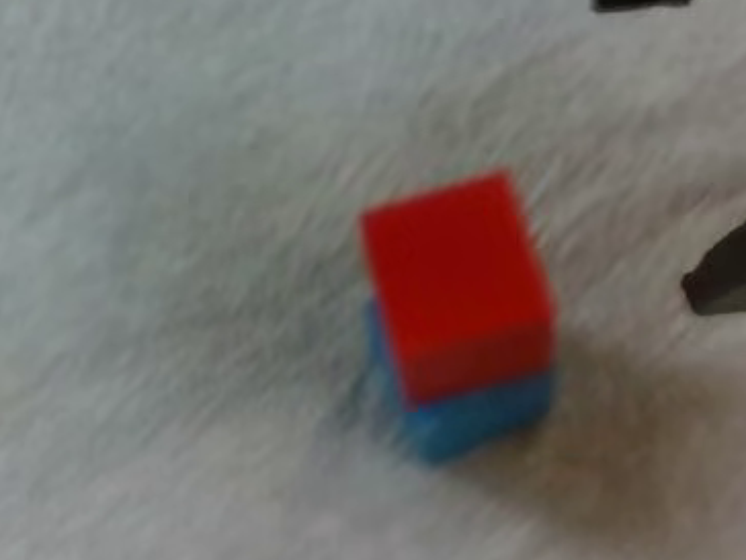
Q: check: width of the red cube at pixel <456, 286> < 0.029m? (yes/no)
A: no
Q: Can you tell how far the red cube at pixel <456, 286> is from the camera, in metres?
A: I'd estimate 0.313m.
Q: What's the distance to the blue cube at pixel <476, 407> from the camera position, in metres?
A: 0.336m from the camera.
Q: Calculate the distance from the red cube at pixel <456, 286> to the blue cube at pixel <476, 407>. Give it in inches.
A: Estimated: 1.6in.
